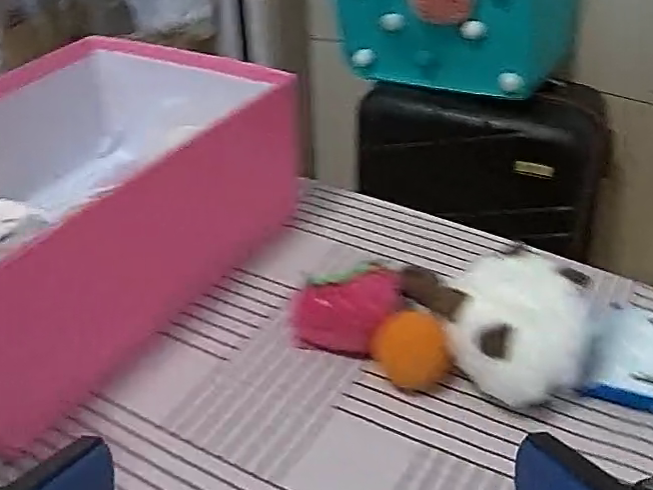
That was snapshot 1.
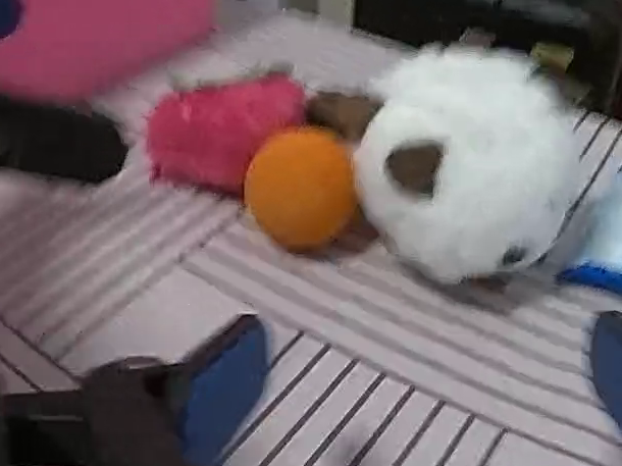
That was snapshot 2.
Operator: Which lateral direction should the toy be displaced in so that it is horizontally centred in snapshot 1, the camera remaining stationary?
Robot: left
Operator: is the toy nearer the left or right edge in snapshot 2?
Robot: left
